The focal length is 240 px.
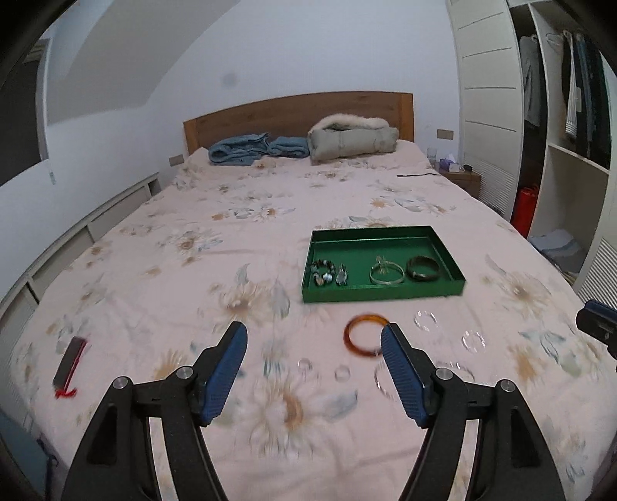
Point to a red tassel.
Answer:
[67, 393]

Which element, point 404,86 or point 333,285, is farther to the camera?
point 404,86

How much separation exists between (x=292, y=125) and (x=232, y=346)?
1.839 m

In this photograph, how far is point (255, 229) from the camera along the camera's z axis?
0.680 m

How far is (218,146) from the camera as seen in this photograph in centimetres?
135.6

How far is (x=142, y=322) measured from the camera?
390 mm

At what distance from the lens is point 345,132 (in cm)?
124.8

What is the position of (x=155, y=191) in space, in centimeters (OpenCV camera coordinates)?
(-154.3, -68.7, 186.1)

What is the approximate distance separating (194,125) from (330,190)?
60.02 inches

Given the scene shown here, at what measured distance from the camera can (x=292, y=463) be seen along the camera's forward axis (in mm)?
196

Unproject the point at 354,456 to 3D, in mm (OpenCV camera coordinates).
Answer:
(46, 219, 199)

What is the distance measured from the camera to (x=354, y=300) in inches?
15.88

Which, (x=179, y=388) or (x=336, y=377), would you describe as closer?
(x=179, y=388)

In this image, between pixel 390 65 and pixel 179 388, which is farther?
pixel 390 65

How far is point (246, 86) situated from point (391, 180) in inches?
55.31

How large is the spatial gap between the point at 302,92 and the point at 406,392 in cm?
192.6

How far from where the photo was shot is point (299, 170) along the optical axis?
126.4cm

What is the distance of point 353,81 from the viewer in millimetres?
1387
